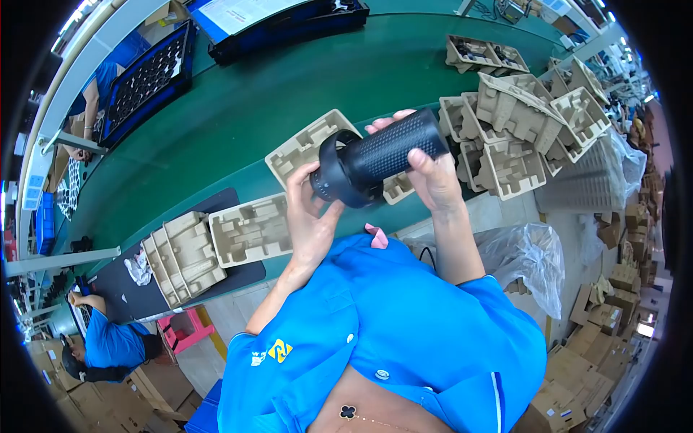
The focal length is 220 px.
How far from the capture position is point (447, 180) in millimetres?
224

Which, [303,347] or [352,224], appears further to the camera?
[352,224]

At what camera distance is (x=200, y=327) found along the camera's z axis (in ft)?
3.946

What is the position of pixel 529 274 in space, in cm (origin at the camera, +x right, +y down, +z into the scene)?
(55.7, 16.0, 46.7)

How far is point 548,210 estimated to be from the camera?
1.226 metres

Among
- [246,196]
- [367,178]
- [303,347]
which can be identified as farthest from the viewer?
[246,196]

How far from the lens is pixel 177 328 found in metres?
1.347

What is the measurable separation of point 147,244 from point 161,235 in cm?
7.1

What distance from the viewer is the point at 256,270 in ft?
1.973

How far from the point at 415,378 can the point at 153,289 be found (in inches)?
37.35

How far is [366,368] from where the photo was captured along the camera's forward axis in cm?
15.3

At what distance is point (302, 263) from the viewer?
29.4cm

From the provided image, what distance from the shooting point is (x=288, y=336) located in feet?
0.684

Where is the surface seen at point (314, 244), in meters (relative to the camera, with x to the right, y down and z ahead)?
(-0.036, 0.031, 0.286)

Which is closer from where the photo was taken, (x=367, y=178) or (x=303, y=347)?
(x=303, y=347)

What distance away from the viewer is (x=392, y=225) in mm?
654

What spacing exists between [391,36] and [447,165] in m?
0.803

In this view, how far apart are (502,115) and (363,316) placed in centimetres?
48.3

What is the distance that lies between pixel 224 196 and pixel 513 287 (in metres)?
1.055

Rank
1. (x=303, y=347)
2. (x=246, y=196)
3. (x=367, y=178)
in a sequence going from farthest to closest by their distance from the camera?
(x=246, y=196), (x=367, y=178), (x=303, y=347)

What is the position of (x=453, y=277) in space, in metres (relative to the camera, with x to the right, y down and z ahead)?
(0.173, 0.088, 0.306)

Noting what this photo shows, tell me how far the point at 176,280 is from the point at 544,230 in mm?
1149
